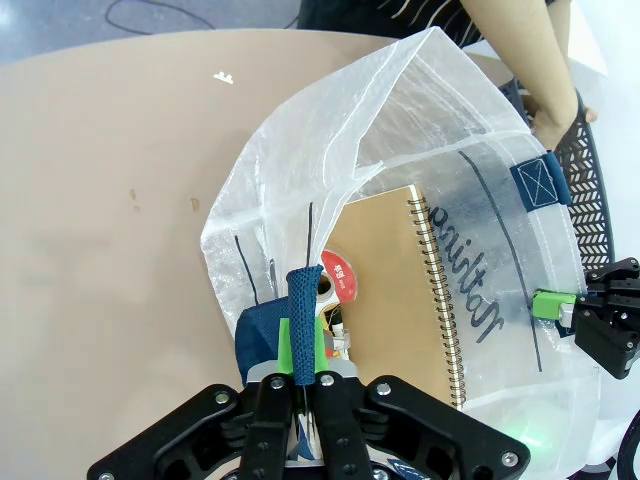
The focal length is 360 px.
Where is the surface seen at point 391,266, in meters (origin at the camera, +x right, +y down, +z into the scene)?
(0.065, 0.015, 0.291)

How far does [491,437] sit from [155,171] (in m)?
0.331

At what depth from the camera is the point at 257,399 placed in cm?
9.9

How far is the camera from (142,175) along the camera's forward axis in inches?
12.23

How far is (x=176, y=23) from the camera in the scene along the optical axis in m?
1.184

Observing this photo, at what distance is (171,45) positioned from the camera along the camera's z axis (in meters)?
0.325

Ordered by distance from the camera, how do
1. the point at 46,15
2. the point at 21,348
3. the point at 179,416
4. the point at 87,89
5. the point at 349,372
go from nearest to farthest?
the point at 179,416 → the point at 349,372 → the point at 21,348 → the point at 87,89 → the point at 46,15

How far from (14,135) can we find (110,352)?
0.232 meters

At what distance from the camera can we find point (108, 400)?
0.922 feet

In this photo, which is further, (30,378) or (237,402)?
(30,378)

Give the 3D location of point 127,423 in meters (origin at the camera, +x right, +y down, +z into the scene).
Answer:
(-0.175, 0.166, 0.285)

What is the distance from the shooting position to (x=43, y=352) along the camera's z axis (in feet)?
0.850

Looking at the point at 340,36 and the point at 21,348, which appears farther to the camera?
the point at 340,36

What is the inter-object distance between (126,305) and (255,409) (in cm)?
25.4

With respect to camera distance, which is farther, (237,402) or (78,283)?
(78,283)

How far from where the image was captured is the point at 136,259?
304 mm

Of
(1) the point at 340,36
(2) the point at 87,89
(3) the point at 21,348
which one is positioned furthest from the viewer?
(1) the point at 340,36

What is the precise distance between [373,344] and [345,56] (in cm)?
34.2

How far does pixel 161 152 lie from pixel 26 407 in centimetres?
28.5

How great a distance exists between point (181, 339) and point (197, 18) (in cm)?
140.5

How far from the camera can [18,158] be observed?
0.257m

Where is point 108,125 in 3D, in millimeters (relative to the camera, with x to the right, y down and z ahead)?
(-196, -118, 298)

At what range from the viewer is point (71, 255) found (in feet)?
0.914
